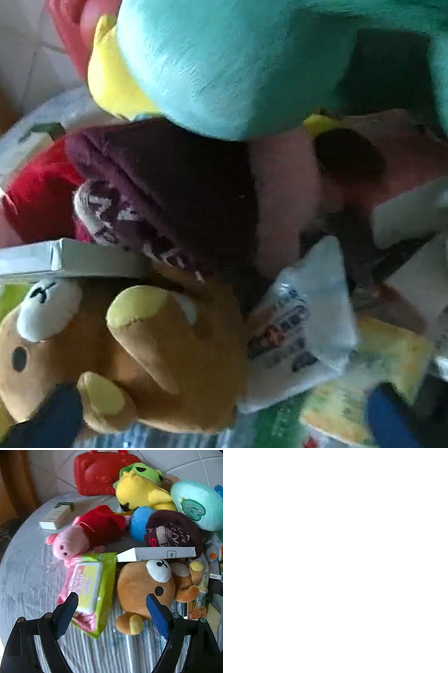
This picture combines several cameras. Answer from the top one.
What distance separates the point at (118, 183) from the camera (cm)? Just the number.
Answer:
17
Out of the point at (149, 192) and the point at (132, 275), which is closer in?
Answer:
point at (149, 192)
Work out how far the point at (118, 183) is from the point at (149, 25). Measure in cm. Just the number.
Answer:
8
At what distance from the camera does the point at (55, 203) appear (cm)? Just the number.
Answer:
30
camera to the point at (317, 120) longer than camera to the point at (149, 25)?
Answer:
yes
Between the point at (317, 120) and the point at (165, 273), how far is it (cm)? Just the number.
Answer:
15
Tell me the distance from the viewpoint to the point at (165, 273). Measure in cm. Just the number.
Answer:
19
